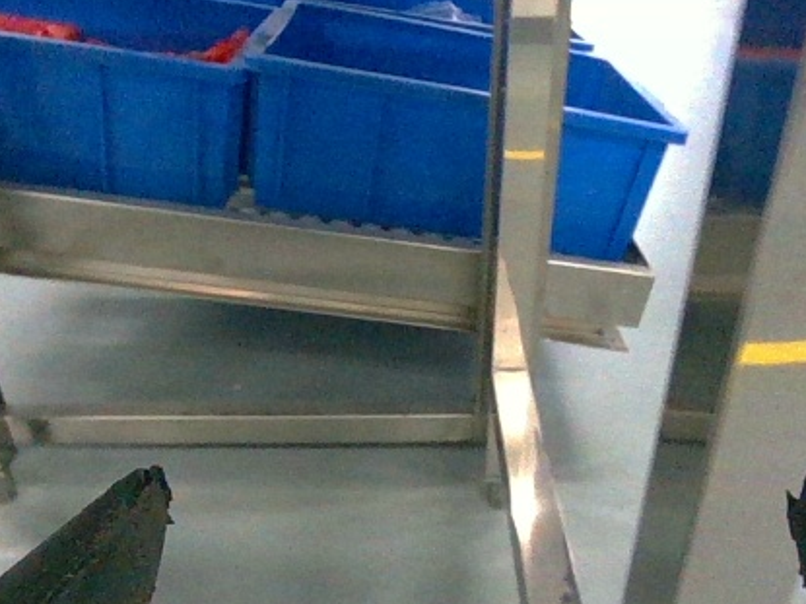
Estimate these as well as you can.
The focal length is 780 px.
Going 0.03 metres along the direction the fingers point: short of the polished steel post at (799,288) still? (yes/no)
yes

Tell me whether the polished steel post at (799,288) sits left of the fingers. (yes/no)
no

